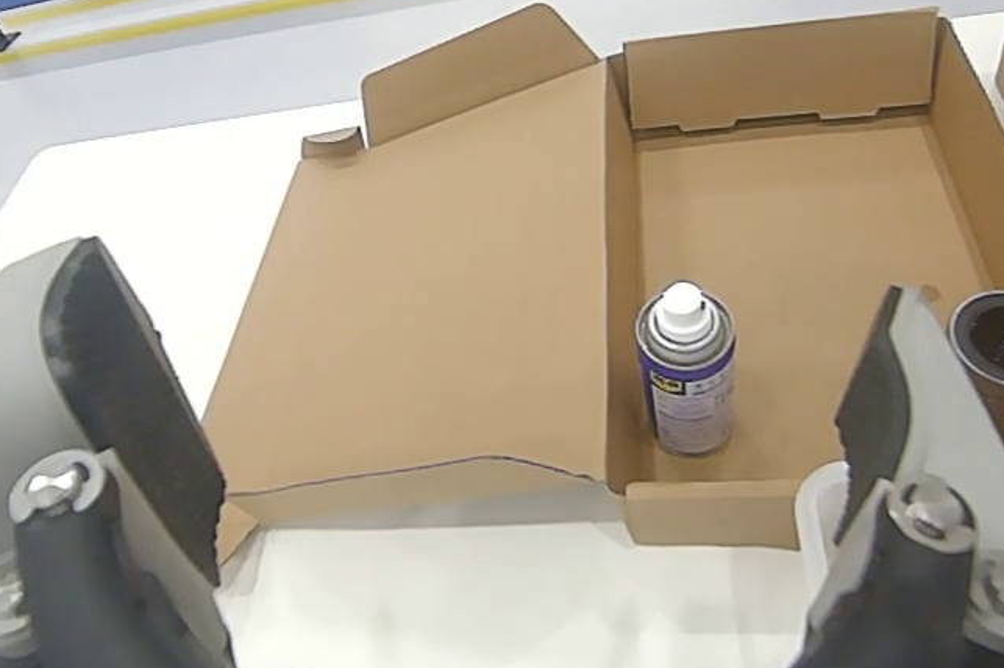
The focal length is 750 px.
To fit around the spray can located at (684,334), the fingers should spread 4.0 cm.
